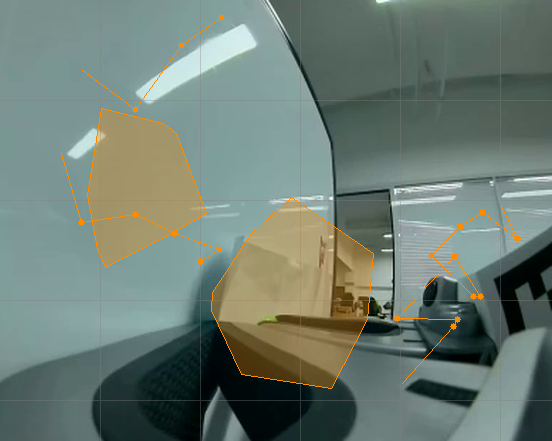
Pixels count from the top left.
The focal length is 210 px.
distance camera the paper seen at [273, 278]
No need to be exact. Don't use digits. Six inches.
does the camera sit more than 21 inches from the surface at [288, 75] No.
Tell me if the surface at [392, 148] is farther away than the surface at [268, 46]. Yes.
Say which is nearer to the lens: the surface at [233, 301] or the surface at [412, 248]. The surface at [233, 301].
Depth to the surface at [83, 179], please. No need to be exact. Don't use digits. Two inches.
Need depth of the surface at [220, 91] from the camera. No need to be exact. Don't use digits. Five inches.
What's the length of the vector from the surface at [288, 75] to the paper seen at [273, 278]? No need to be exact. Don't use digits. Eleven inches.
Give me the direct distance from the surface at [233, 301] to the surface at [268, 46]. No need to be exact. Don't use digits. Eleven inches.
